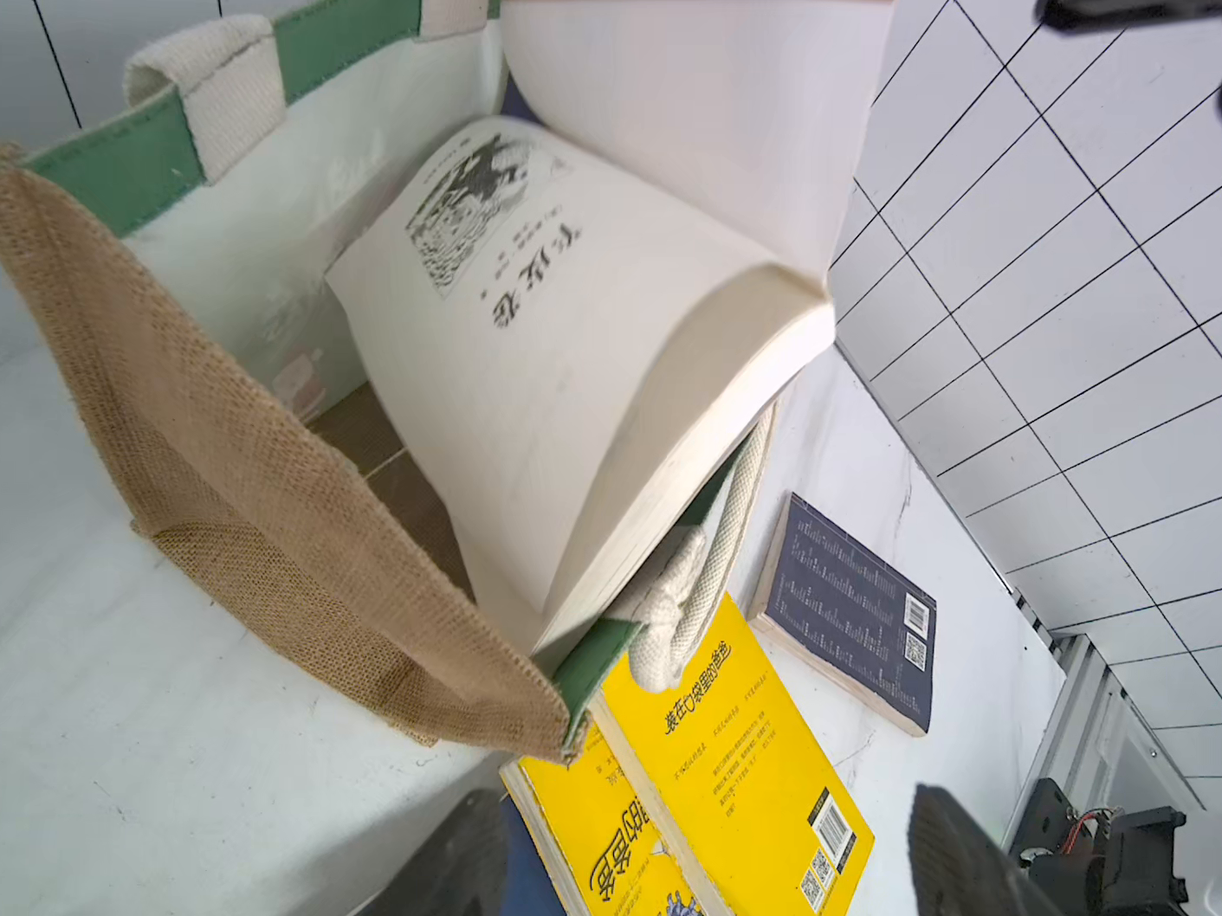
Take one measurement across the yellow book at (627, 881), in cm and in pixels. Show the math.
Actual span ≈ 6.3 cm
Edges: (568, 914), (672, 857)
Span in the image = √((672 − 568)² + (914 − 857)²) = 119 px
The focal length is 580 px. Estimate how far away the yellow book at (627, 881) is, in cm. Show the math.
Distance = focal length × actual span ÷ span in the image = 580 × 6.3 ÷ 119 = 30.7 cm
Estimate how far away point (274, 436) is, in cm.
13.7
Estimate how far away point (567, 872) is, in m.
0.29
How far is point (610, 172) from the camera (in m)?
0.20
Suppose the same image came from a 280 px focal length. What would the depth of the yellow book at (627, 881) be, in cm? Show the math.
Distance = focal length × actual span ÷ span in the image = 280 × 6.3 ÷ 119 = 14.8 cm
